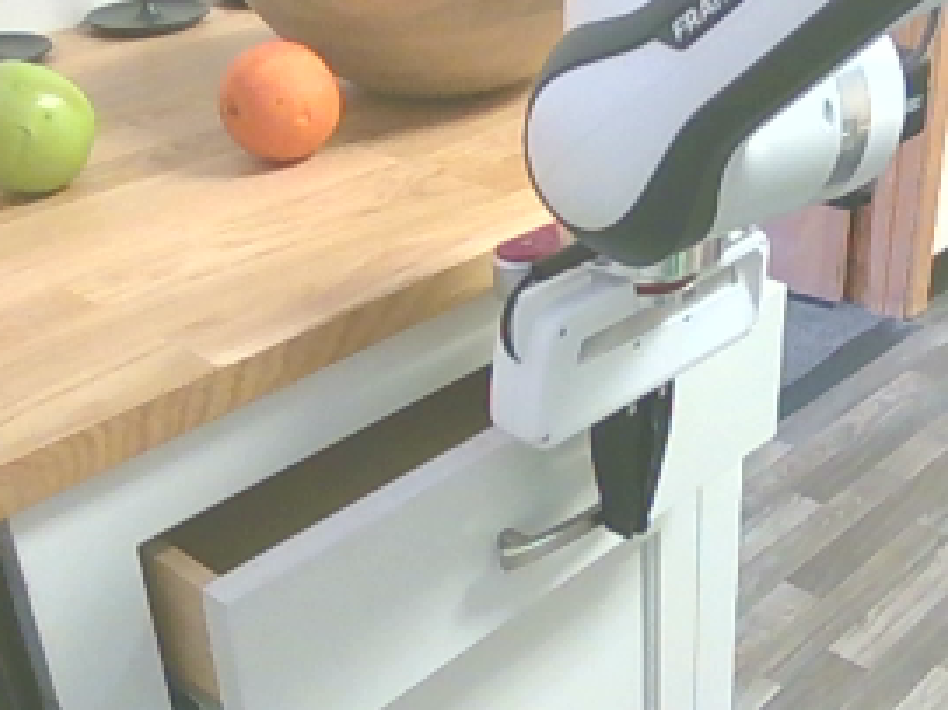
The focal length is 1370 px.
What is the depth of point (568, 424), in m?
0.694
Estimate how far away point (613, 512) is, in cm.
78.7
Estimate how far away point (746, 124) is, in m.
0.500
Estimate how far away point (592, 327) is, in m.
0.684
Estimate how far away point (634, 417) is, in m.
0.751
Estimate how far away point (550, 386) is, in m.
0.672
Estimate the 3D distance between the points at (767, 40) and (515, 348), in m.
0.233
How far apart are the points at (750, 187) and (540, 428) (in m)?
0.186
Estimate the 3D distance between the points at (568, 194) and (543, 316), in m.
0.118
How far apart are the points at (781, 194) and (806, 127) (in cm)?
2.9
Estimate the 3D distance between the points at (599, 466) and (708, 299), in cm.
11.2
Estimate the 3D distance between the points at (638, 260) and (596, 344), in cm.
14.1
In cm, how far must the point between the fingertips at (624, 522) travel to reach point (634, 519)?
1.6
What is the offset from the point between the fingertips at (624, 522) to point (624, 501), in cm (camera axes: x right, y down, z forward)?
-0.1, -1.4, -2.5
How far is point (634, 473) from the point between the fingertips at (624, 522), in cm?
4.3
